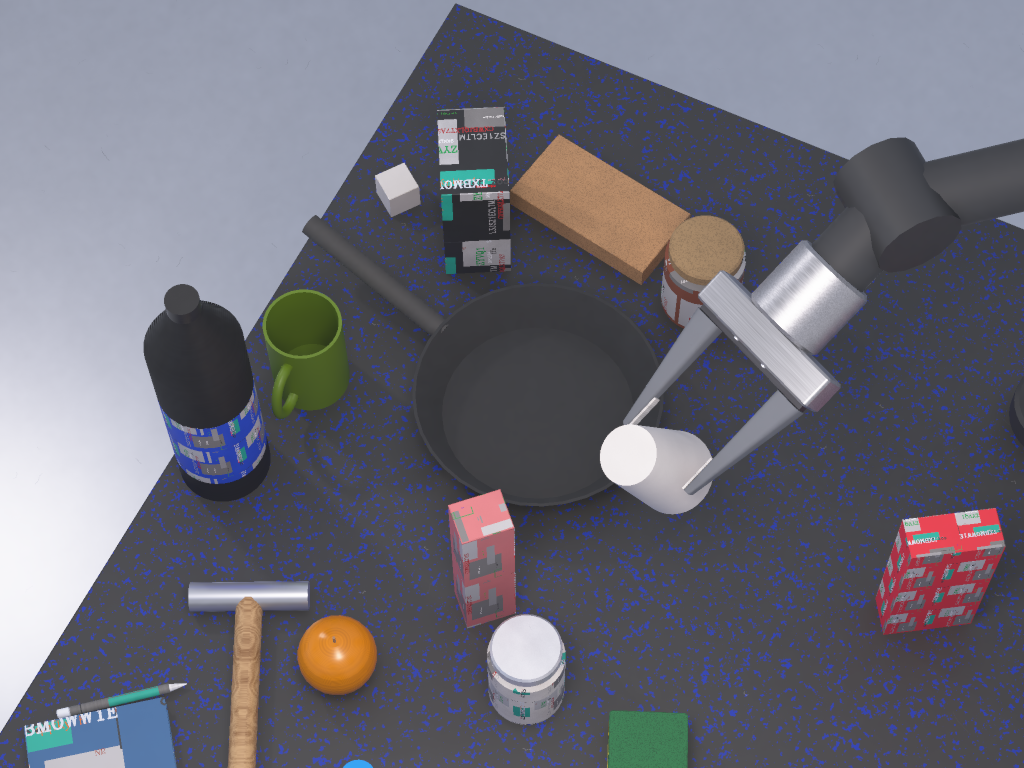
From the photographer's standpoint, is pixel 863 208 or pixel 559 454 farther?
pixel 559 454

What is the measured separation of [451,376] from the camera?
7.404 feet

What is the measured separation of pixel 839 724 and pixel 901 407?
333mm

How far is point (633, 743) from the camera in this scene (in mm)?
2045

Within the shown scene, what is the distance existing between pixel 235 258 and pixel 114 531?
0.422 m

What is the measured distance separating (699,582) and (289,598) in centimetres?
38.2

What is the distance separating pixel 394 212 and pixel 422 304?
0.142m

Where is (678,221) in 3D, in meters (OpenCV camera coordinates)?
(0.167, -0.163, 2.312)

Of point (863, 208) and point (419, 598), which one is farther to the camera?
point (419, 598)

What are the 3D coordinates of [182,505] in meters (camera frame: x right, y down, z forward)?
(-0.314, 0.116, 2.199)

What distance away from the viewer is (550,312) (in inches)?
89.42

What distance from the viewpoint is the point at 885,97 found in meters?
3.221

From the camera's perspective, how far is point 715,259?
2199 mm

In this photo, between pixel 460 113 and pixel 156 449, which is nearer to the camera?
pixel 460 113

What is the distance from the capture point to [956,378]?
2256mm

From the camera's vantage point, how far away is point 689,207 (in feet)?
7.709

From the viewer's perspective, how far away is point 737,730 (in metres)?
2.091
